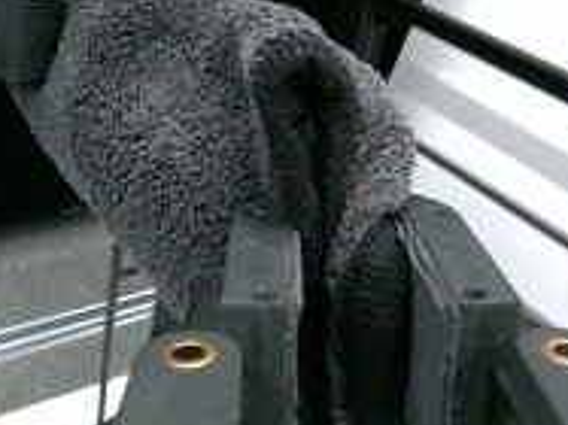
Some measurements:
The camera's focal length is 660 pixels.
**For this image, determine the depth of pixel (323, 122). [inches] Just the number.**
4.3

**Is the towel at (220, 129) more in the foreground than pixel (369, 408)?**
no

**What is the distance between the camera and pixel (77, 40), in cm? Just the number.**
16.5

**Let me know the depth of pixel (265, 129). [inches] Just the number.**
4.0

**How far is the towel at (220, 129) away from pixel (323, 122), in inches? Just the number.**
1.0

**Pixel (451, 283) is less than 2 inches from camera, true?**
no

